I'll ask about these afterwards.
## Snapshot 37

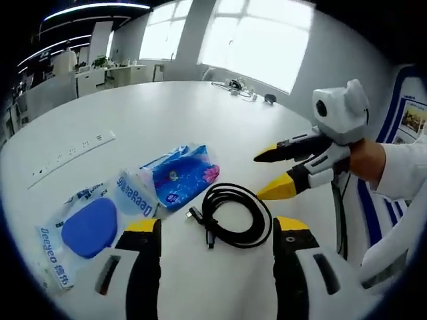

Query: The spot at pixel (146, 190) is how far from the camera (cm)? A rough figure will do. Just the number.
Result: 17
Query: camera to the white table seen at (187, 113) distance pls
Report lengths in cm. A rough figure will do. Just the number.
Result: 48
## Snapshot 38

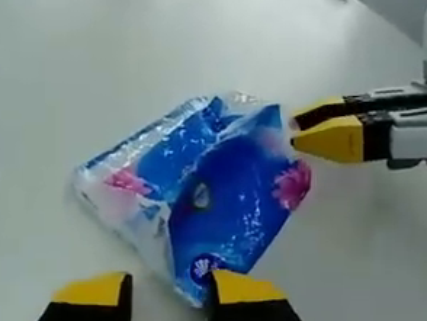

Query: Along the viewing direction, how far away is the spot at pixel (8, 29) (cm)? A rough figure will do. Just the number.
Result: 23
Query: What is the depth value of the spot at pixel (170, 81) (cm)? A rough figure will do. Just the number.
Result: 25
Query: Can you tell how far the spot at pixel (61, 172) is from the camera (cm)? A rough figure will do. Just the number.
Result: 16
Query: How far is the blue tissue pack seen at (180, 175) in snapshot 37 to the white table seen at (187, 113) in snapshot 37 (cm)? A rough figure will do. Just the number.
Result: 32
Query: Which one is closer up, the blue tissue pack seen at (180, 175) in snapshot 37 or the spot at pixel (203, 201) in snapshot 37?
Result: spot at pixel (203, 201) in snapshot 37
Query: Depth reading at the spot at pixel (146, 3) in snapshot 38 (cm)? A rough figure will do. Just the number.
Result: 35
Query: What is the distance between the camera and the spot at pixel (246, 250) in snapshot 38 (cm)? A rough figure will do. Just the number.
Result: 17
